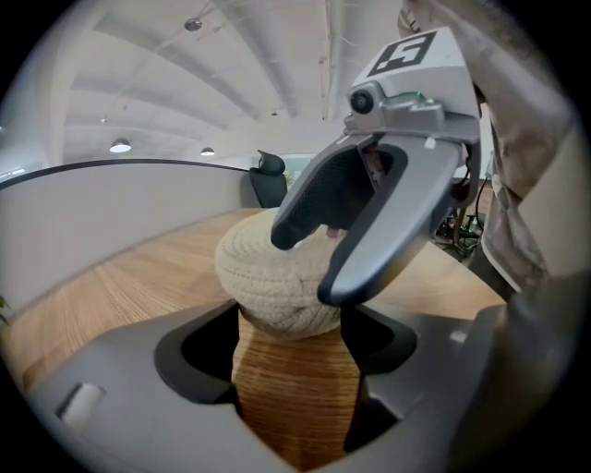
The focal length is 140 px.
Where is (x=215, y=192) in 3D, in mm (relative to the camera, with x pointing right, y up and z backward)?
(-394, 214, -642)

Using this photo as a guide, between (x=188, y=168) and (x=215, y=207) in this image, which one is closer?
(x=188, y=168)

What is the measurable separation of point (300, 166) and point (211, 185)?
648.1cm

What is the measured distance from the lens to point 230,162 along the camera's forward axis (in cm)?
537.1

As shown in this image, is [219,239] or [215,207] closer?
[219,239]

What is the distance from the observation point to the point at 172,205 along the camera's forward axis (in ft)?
1.362

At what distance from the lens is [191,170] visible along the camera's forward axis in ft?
1.577

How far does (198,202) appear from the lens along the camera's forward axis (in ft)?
1.769

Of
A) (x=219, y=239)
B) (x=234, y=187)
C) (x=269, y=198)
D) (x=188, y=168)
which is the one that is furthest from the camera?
(x=269, y=198)

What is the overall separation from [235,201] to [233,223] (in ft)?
1.286

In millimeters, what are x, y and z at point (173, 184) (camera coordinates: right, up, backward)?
(-445, 187, -407)

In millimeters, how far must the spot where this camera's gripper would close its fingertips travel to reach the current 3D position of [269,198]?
945

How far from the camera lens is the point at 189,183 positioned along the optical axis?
1.583 ft

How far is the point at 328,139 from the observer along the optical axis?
186.41 inches

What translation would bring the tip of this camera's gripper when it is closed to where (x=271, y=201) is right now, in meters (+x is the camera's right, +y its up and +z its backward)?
(-0.164, 0.294, -0.893)

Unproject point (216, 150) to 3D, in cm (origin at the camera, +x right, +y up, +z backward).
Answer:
(-331.4, 366.5, -507.1)

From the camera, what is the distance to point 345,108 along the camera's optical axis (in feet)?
11.744

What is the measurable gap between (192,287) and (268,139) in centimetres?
618.8

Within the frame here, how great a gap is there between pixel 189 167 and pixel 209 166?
0.403 feet

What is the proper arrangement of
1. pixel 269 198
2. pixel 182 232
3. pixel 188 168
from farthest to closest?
pixel 269 198 > pixel 188 168 > pixel 182 232

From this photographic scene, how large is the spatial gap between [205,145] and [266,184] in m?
6.453

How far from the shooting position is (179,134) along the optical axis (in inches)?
152.41

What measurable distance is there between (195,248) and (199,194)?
386 millimetres

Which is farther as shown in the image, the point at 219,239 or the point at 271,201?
the point at 271,201

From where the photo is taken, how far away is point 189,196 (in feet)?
1.614
